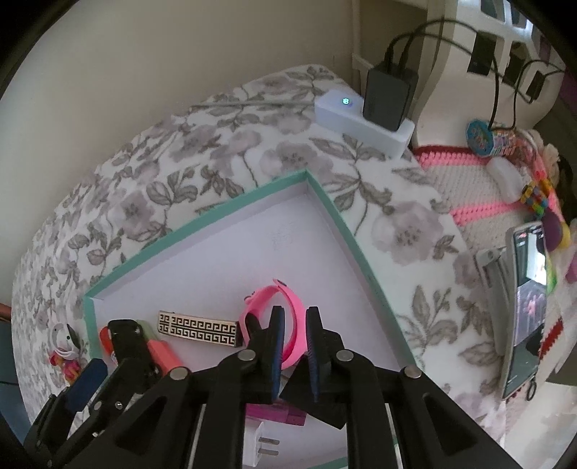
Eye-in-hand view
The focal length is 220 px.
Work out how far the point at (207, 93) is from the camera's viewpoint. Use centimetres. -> Roughly 31.2cm from the viewpoint.
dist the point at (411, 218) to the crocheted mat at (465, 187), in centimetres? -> Roughly 11.5cm in a straight line.
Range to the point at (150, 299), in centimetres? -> Close to 19.2cm.
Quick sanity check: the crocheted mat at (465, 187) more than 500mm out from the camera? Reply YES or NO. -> NO
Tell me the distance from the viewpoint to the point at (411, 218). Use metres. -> About 0.188m.
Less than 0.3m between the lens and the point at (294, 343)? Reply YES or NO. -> YES
